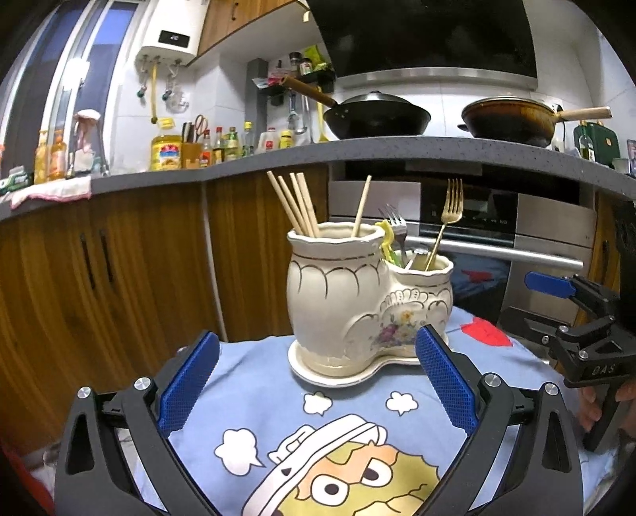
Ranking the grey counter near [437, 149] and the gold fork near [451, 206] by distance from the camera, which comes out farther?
I think the grey counter.
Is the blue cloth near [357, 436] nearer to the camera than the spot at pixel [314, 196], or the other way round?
It looks like the blue cloth near [357, 436] is nearer.
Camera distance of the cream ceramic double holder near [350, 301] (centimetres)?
Roughly 18.3 cm.
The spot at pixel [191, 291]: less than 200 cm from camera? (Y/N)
Y
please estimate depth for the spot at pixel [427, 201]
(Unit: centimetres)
About 41.7 cm from the camera.
